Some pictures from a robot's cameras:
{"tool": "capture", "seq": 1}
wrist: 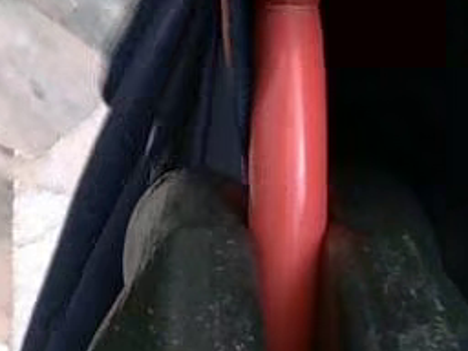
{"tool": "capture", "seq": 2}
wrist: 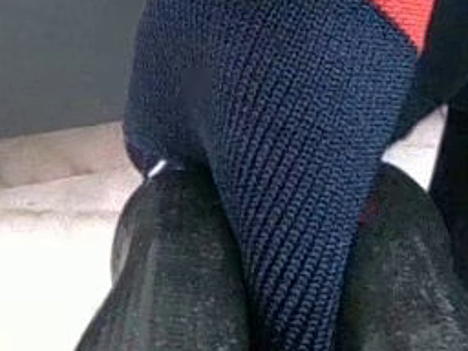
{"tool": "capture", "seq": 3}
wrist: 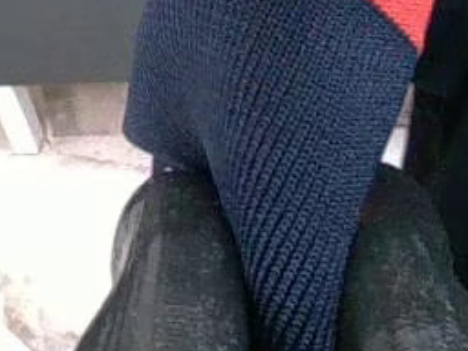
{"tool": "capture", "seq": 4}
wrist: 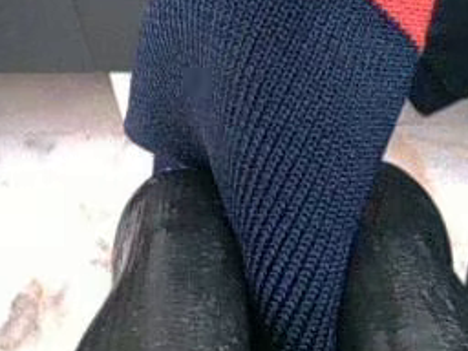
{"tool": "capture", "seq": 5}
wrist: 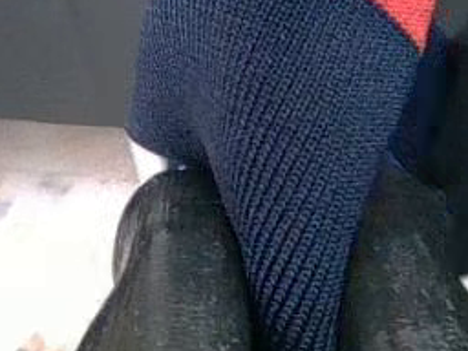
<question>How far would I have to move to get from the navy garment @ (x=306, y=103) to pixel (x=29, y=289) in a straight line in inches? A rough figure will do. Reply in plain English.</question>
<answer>About 40 inches, straight-line.</answer>
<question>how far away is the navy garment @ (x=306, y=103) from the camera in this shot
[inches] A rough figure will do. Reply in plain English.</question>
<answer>Roughly 3 inches.</answer>
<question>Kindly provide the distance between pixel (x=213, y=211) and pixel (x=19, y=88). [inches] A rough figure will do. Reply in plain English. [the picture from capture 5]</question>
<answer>The distance is about 35 inches.</answer>
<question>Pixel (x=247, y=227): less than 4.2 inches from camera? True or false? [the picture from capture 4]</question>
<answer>true</answer>
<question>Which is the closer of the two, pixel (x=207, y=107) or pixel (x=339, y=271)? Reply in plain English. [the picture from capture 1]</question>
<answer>Pixel (x=339, y=271).</answer>
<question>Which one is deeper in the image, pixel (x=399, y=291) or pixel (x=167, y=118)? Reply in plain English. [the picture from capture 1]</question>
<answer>That would be pixel (x=167, y=118).</answer>
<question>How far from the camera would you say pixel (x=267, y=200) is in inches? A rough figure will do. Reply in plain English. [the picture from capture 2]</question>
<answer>Somewhere near 3 inches.</answer>
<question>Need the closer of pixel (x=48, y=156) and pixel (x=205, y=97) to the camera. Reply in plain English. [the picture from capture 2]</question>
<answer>Pretty sure it's pixel (x=205, y=97).</answer>
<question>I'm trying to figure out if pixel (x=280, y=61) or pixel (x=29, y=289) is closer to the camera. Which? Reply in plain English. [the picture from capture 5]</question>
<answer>Going with pixel (x=280, y=61).</answer>
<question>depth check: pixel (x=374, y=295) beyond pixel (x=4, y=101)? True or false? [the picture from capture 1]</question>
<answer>false</answer>
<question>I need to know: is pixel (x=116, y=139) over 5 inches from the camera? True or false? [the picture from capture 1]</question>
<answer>true</answer>
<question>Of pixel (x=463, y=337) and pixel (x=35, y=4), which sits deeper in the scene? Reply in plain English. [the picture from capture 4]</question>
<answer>Pixel (x=35, y=4) lies farther out.</answer>
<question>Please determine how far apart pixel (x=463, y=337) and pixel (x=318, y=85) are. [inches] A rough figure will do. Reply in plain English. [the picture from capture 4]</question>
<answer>1 inch or so.</answer>
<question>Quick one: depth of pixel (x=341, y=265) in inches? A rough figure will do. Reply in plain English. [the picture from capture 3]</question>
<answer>The camera is 3 inches from pixel (x=341, y=265).</answer>
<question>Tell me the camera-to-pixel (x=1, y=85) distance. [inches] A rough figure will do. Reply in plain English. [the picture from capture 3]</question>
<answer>Depth: 35 inches.</answer>
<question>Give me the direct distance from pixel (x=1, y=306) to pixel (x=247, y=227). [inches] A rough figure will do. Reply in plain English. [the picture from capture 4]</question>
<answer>Close to 39 inches.</answer>
